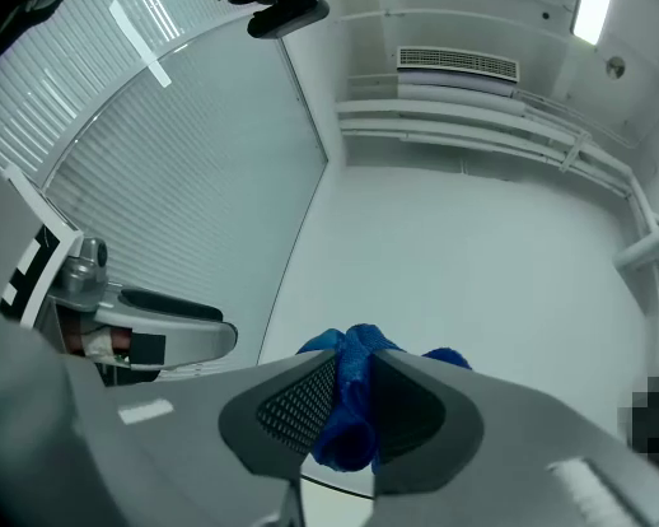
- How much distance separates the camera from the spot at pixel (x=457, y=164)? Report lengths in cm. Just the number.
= 140.5
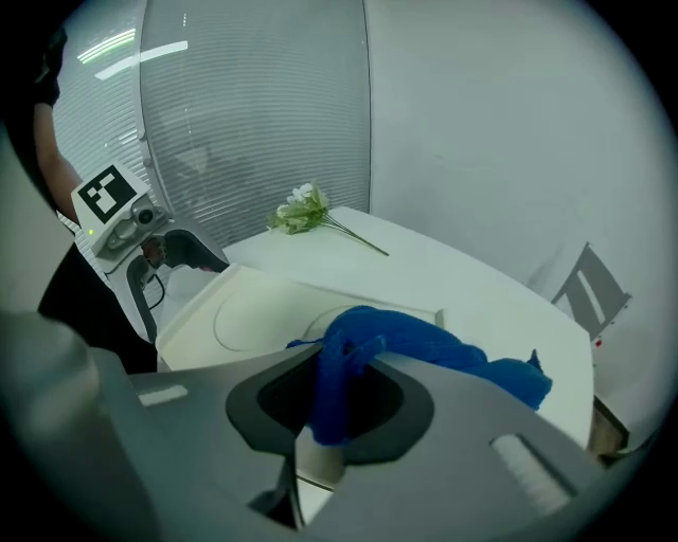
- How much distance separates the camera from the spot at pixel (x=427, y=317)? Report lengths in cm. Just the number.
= 11.9
